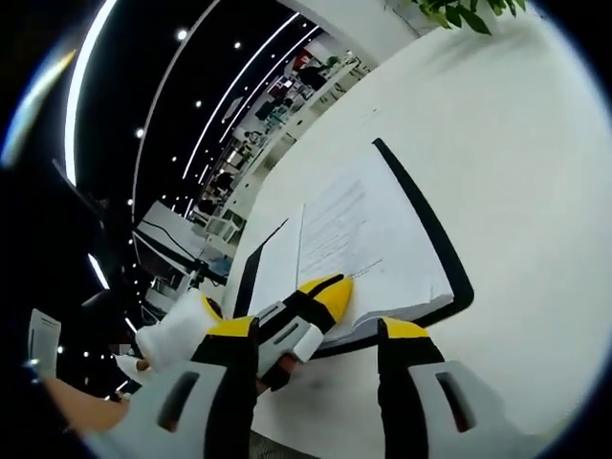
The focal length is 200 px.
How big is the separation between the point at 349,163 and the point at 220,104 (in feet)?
18.125

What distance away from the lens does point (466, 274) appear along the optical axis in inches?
4.65

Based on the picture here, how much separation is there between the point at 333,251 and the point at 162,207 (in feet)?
18.191

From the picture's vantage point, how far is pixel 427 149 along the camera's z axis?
0.215m

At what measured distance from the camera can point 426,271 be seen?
139 millimetres

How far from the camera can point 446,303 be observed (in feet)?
0.391

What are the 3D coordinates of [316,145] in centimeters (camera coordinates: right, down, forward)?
(1.1, -29.9, 63.6)

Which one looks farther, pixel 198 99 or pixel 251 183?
pixel 198 99

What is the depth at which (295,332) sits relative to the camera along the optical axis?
0.149 metres

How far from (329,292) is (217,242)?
143.42 inches

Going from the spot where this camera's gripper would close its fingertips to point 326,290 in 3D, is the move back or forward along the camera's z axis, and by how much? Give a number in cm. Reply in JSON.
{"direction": "forward", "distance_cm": 6.1}

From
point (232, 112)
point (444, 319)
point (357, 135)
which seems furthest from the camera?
point (232, 112)

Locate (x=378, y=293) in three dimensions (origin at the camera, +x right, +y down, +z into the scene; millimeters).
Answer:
(57, 51, 166)

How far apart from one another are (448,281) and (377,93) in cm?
59.3

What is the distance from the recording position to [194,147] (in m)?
4.632

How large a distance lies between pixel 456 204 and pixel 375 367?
16.3 centimetres

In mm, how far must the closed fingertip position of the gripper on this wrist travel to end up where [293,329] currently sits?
42

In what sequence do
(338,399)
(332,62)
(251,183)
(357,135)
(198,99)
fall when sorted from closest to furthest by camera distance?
(338,399)
(357,135)
(251,183)
(198,99)
(332,62)

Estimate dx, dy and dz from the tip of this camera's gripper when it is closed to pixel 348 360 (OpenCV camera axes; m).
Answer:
(0.029, 0.057, 0.036)

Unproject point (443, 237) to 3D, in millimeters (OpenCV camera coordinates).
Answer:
(112, 3, 150)

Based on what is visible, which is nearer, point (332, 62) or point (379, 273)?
point (379, 273)

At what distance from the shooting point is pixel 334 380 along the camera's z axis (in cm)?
15.9

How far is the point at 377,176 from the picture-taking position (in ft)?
0.860

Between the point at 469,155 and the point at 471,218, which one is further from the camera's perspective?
the point at 469,155

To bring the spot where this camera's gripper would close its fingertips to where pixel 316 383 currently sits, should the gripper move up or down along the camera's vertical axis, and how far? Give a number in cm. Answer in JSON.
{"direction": "down", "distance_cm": 9.6}

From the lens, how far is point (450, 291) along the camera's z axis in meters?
0.117

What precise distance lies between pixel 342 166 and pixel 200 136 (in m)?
5.832
